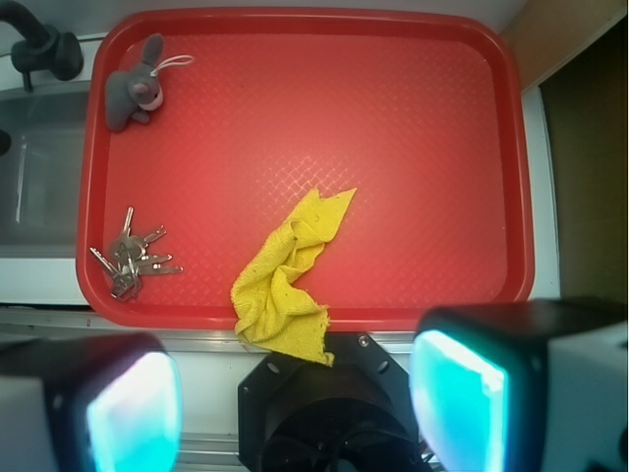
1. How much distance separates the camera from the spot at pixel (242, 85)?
Approx. 11.7in
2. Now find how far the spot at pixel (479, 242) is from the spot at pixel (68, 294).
Approx. 14.9in
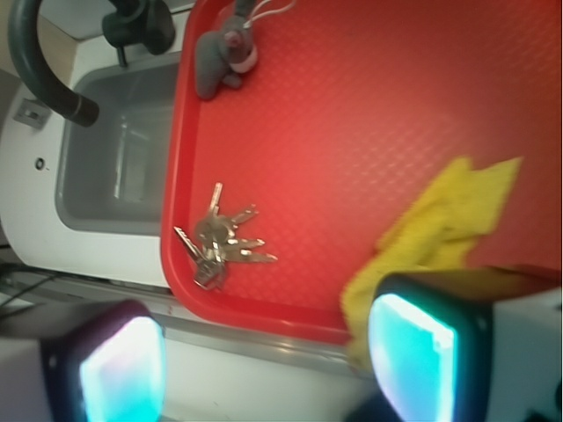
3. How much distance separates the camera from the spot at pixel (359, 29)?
Approx. 8.2in
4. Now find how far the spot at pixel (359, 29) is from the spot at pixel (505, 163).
Approx. 5.4in
